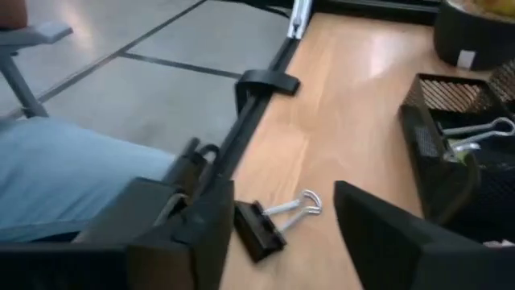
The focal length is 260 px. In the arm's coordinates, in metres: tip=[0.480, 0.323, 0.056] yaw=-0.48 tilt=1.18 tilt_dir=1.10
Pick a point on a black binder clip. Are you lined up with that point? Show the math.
Black binder clip: pixel (263, 240)
Where the gripper would land, going straight down: (280, 249)
Error right in the picture ≈ -0.009 m
Error up in the picture ≈ 0.004 m
Picture right, in the arm's axes = (cos(yaw), sin(yaw)) = (cos(-0.48), sin(-0.48)) = (0.887, -0.462)
Picture up, in the arm's axes = (-sin(yaw), cos(yaw)) = (0.462, 0.887)
Move = error right * picture right + error up * picture up = -0.009 * (0.887, -0.462) + 0.004 * (0.462, 0.887) = (-0.006, 0.008) m
New position = tip + move = (0.480, 0.323) + (-0.006, 0.008) = (0.474, 0.331) m
Length of the move = sqrt((-0.006)^2 + 0.008^2) = 0.010 m
Lined up (within 0.02 m)? 0.010 < 0.02, so yes
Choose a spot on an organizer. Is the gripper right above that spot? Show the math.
Organizer: pixel (465, 184)
Where the gripper would land, going straight down: (280, 249)
Error right in the picture ≈ 0.095 m
Error up in the picture ≈ 0.016 m
Picture right, in the arm's axes = (cos(yaw), sin(yaw)) = (cos(-0.48), sin(-0.48)) = (0.887, -0.462)
Picture up, in the arm's axes = (-sin(yaw), cos(yaw)) = (0.462, 0.887)
Move = error right * picture right + error up * picture up = 0.095 * (0.887, -0.462) + 0.016 * (0.462, 0.887) = (0.092, -0.030) m
New position = tip + move = (0.480, 0.323) + (0.092, -0.030) = (0.572, 0.293) m
Length of the move = sqrt(0.092^2 + (-0.030)^2) = 0.097 m
Lined up (within 0.02 m)? 0.097 >= 0.02, so no
